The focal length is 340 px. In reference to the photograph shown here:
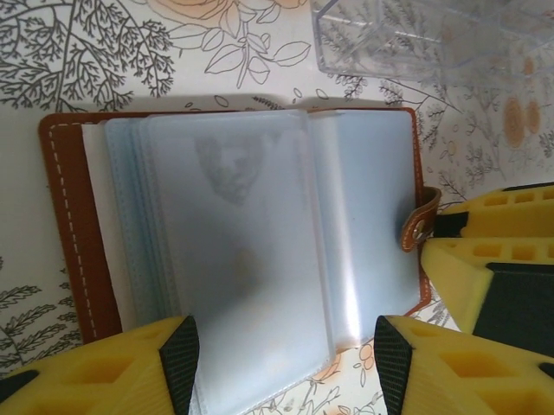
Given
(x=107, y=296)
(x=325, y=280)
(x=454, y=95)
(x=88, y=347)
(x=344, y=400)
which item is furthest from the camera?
(x=454, y=95)

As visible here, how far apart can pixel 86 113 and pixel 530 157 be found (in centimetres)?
32.1

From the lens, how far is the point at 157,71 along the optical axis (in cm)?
10.4

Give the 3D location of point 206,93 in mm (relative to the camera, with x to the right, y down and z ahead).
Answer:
(-25, -39, 113)

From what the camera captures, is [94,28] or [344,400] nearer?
[94,28]

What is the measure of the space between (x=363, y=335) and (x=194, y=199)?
92mm

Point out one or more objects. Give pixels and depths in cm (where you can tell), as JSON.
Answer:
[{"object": "card holder", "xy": [74, 225], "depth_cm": 9.0}, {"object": "clear plastic tray", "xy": [433, 39]}]

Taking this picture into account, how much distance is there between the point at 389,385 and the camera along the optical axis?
8.4 centimetres

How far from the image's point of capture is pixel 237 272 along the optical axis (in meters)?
0.101

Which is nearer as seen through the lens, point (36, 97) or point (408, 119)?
point (36, 97)

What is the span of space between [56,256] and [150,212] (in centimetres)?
2.8

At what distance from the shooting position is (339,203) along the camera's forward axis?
128mm

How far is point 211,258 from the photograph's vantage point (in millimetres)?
96

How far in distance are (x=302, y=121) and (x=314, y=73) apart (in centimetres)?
3.5

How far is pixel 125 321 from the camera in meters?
0.095

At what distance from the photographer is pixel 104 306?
93 millimetres

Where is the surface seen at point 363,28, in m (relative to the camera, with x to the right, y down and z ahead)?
(0.039, -0.085, 0.157)

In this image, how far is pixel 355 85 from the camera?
6.09 inches
